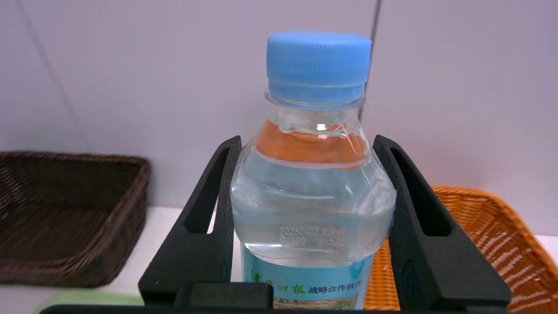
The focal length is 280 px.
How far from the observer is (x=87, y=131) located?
0.438 meters

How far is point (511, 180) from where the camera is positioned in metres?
0.401

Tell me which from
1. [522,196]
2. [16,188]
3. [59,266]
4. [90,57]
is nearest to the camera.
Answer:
[59,266]

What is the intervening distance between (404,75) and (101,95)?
1.337 ft

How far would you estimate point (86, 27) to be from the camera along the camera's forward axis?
0.349m

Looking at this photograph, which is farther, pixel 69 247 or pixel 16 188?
pixel 16 188

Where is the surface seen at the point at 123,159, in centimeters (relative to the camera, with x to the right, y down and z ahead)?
(-24.8, 0.1, 44.1)

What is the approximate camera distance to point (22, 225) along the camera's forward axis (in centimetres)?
45.3

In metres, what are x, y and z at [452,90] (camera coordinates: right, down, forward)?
(0.207, -0.082, 0.339)

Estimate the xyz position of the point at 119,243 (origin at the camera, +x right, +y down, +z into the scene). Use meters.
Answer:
(-0.218, 0.114, 0.379)

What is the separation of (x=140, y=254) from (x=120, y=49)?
294 mm

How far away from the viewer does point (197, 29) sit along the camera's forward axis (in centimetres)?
33.6

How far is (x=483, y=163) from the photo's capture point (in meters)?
0.391

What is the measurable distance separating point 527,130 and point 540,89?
55 millimetres

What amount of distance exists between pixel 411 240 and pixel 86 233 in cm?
50.4

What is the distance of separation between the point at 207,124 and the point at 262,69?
116 mm

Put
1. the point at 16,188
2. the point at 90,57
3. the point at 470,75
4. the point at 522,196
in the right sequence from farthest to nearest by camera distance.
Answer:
the point at 16,188 → the point at 522,196 → the point at 90,57 → the point at 470,75

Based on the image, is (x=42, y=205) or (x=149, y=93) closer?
(x=149, y=93)

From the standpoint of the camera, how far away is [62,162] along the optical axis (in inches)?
17.55

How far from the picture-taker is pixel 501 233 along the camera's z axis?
36.1 centimetres

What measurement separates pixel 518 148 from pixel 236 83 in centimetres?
38.3

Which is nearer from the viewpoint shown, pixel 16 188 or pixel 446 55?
pixel 446 55

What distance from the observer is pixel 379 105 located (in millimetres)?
356
